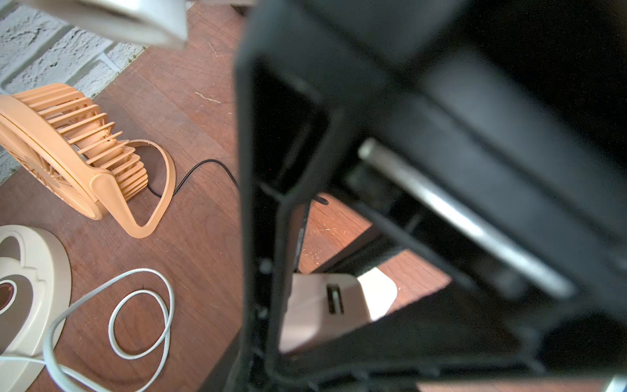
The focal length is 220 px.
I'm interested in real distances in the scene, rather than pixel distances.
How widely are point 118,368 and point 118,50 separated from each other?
45.3cm

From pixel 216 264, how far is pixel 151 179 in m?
0.158

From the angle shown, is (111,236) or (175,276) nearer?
(175,276)

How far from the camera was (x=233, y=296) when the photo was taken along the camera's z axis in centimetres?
24.7

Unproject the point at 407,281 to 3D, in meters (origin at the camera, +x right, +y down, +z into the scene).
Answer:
(0.099, 0.076, 0.222)

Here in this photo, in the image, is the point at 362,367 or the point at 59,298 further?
the point at 59,298

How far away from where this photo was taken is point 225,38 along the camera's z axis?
1.198ft

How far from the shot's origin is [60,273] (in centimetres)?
27.3

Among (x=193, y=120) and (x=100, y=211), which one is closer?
(x=100, y=211)

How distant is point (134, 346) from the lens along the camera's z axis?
250 millimetres

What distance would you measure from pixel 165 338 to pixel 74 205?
0.182m

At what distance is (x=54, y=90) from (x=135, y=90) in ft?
0.575

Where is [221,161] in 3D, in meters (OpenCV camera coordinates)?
(-0.120, -0.050, 0.299)

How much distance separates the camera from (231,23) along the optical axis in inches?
14.67

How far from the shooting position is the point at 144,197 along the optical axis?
0.995 feet

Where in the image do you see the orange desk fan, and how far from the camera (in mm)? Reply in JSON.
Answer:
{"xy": [68, 148], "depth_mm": 191}

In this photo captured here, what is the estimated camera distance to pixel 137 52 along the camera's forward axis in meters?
0.393

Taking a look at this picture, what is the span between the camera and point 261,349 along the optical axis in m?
0.061
